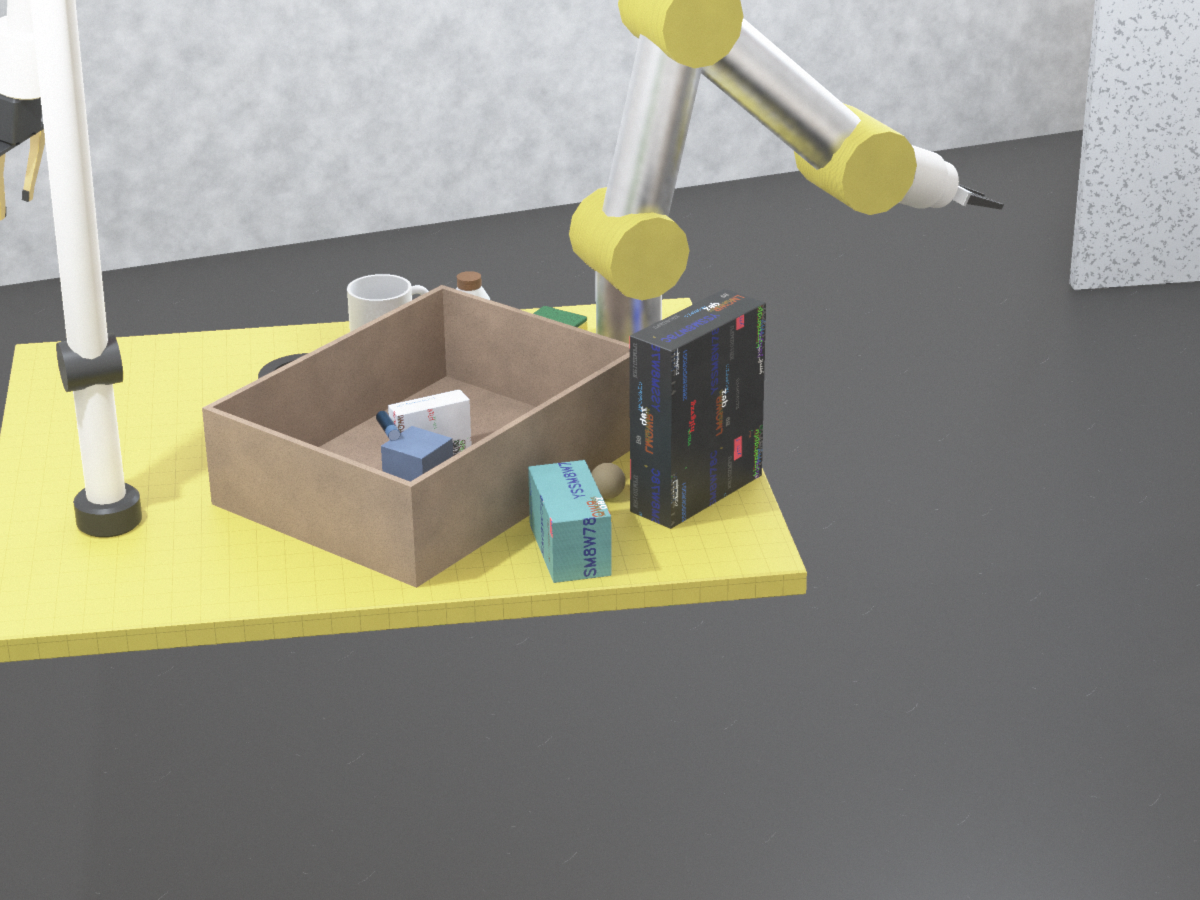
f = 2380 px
[request] Depth of the ball @ (609, 480) from the viewer, in m? Tell me briefly.
[reply] The camera is 2.61 metres from the ball @ (609, 480).
[request] Tell me the distance from the viewpoint to the spot at (1179, 252). Measure in m. Tell me briefly.
[reply] Approximately 5.29 metres.
[request] What depth does the camera see the box @ (570, 521) at, in m? Tell me briefly.
[reply] Depth: 2.45 metres.
